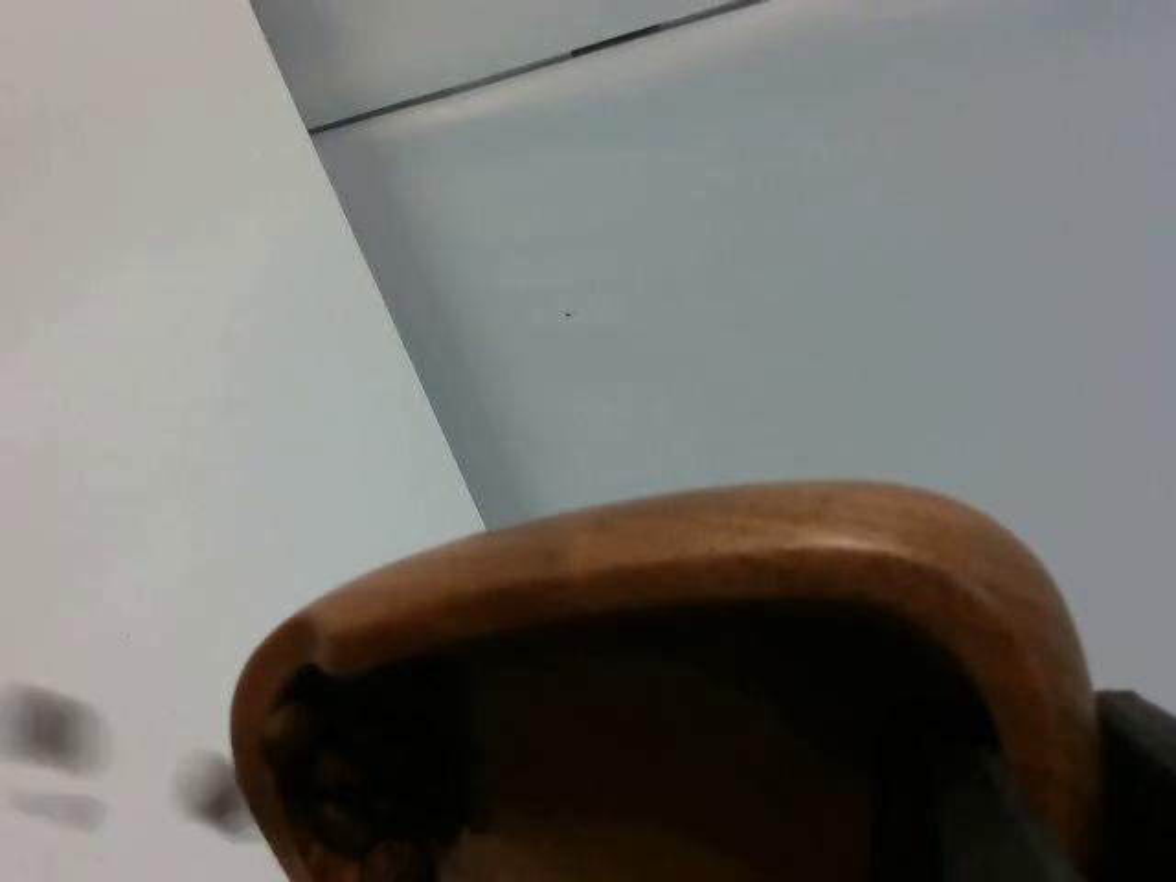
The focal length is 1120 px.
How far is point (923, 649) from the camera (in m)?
0.12
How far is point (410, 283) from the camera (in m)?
0.57
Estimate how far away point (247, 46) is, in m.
0.48
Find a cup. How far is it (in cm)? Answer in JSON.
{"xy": [735, 572], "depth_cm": 10.9}
